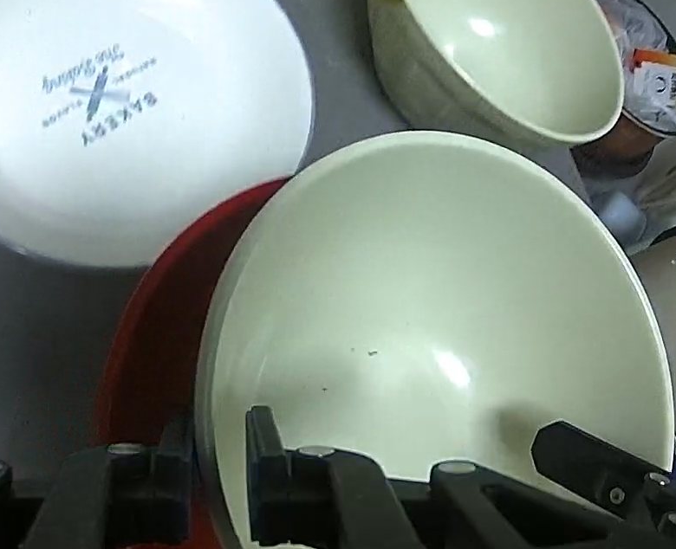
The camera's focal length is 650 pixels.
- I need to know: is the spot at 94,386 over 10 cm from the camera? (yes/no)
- yes
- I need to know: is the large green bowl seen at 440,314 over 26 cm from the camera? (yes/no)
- no
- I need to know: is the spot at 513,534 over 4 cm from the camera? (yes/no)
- yes
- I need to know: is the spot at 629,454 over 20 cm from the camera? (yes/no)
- no
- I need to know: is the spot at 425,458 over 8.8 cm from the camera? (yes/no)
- yes
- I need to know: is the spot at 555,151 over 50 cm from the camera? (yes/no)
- no
